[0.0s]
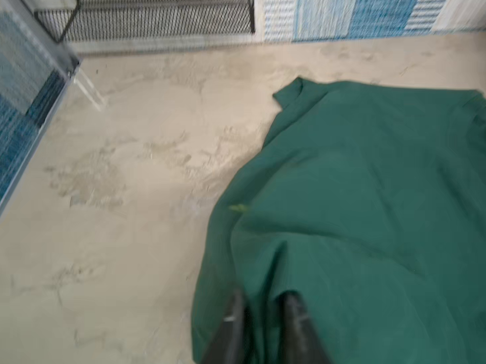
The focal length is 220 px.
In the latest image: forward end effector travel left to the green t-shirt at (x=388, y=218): 0.153 m.
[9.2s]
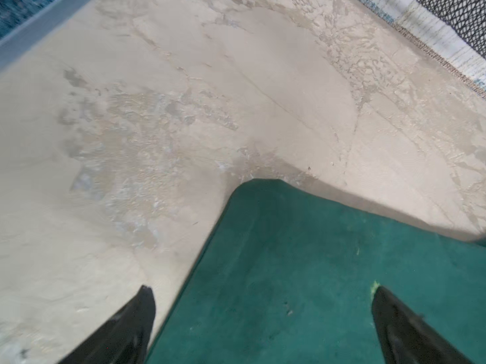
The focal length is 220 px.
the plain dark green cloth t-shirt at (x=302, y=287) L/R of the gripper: Right.
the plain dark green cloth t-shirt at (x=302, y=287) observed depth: 0.174 m.
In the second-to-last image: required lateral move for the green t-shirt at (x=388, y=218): Right.
